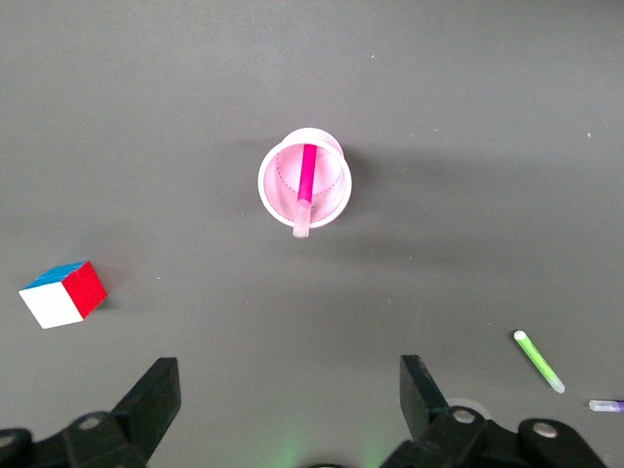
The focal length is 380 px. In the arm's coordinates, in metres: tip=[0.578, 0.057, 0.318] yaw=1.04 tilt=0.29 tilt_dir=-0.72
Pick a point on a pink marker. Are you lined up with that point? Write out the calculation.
Pink marker: pixel (306, 186)
Where the gripper would land: (318, 202)
Error right in the image ≈ -0.012 m
Error up in the image ≈ 0.024 m
Image right, in the arm's axes = (cos(yaw), sin(yaw)) = (cos(1.04), sin(1.04)) = (0.506, 0.862)
Image up, in the arm's axes = (-sin(yaw), cos(yaw)) = (-0.862, 0.506)
Move = error right × image right + error up × image up = -0.012 × (0.506, 0.862) + 0.024 × (-0.862, 0.506) = (-0.027, 0.002) m
Goal = tip + move = (0.578, 0.057) + (-0.027, 0.002) = (0.551, 0.059) m
Distance to move = √((-0.027)² + 0.002²) = 0.027 m
Lined up (within 0.02 m)? 0.027 ≥ 0.02, so no
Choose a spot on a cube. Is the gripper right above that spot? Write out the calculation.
Cube: pixel (64, 294)
Where the gripper would land: (318, 202)
Error right in the image ≈ -0.326 m
Error up in the image ≈ -0.117 m
Image right, in the arm's axes = (cos(yaw), sin(yaw)) = (cos(1.04), sin(1.04)) = (0.506, 0.862)
Image up, in the arm's axes = (-sin(yaw), cos(yaw)) = (-0.862, 0.506)
Move = error right × image right + error up × image up = -0.326 × (0.506, 0.862) + (-0.117) × (-0.862, 0.506) = (-0.064, -0.340) m
Goal = tip + move = (0.578, 0.057) + (-0.064, -0.340) = (0.514, -0.283) m
Distance to move = √((-0.064)² + (-0.340)²) = 0.346 m
Lined up (within 0.02 m)? 0.346 ≥ 0.02, so no
